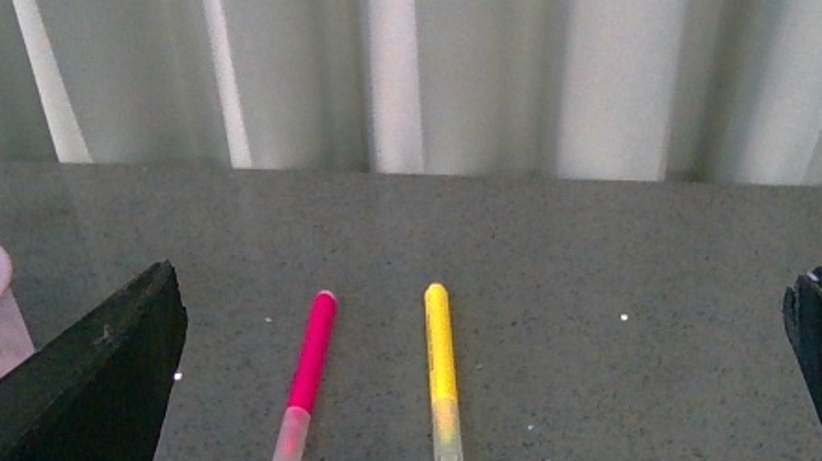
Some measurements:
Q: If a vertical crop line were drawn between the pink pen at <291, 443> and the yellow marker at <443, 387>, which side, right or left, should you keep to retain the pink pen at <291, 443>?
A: Left.
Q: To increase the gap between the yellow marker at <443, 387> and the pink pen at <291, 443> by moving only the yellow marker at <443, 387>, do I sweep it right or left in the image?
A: Right.
